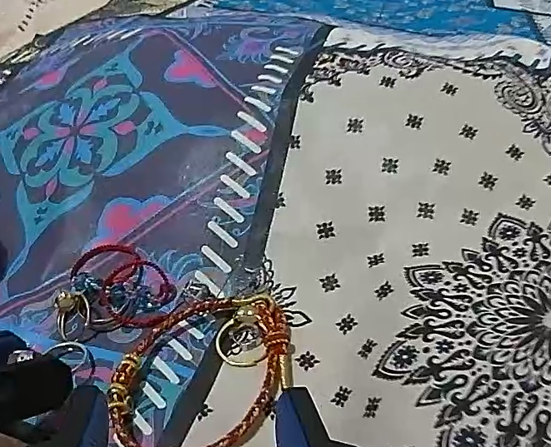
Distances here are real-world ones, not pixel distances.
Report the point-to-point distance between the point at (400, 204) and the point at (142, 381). ~11.4 centimetres
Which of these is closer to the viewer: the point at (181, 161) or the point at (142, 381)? the point at (142, 381)
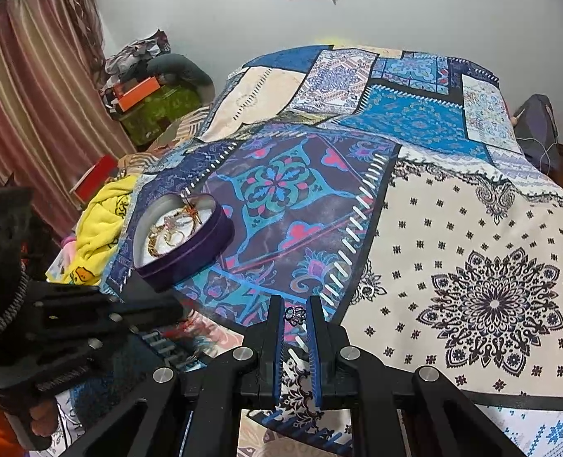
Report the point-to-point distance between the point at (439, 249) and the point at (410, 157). ~11.1 centimetres
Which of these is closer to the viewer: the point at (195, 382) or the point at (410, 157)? the point at (195, 382)
